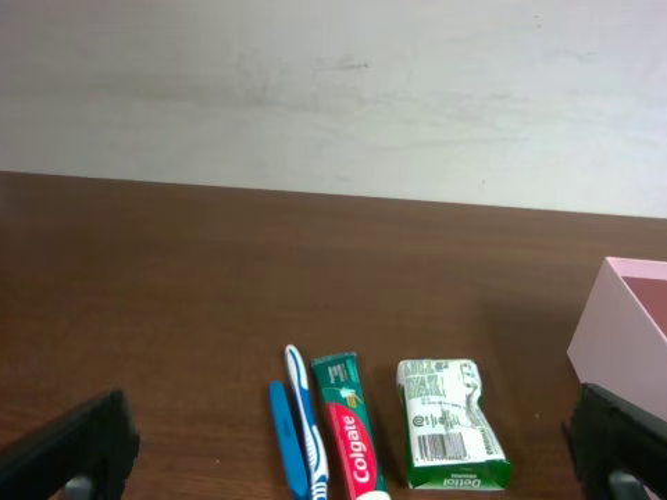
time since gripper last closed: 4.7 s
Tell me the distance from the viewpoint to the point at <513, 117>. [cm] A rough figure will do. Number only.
56

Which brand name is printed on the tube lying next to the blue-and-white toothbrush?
Colgate

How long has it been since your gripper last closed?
It has been 4.7 s since my gripper last closed.

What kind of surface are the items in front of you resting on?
They are resting on a dark brown, wood-like surface.

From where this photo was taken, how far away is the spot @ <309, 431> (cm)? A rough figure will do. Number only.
28

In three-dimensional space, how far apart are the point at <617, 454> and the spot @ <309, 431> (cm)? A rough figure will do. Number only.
23

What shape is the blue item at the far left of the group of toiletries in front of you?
Long and thin

